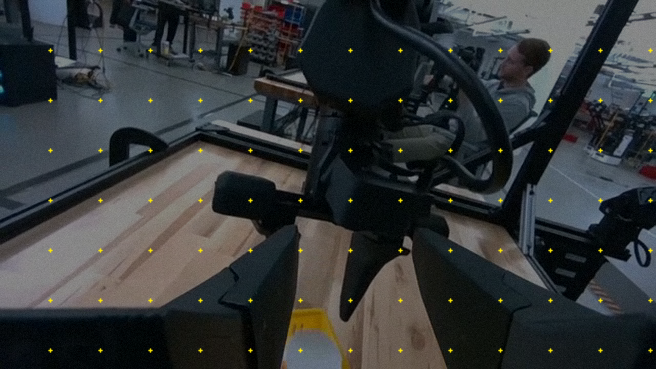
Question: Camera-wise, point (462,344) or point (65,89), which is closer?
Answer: Point (462,344).

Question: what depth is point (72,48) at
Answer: 3618 mm.

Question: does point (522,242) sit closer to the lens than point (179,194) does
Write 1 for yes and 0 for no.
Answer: 0

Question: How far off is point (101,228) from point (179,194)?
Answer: 136 mm.

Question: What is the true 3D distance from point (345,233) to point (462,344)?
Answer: 494 mm.

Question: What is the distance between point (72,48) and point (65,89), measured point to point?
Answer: 602 mm.

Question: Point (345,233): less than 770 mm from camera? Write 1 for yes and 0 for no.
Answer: 1

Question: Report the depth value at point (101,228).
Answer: 431 mm.

